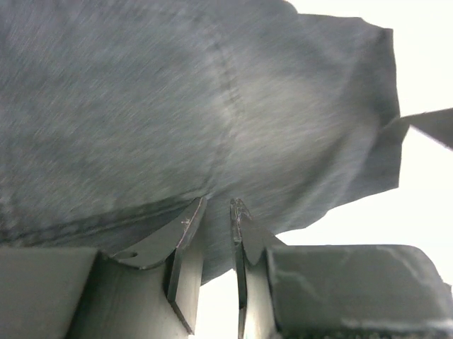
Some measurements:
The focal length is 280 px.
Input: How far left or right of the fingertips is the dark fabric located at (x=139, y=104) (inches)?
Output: 1.5 in to the left
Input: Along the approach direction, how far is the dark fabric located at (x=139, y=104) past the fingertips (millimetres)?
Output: 34 mm
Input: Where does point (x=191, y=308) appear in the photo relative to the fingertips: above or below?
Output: below
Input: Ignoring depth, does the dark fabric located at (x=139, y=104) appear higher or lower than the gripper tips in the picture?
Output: higher
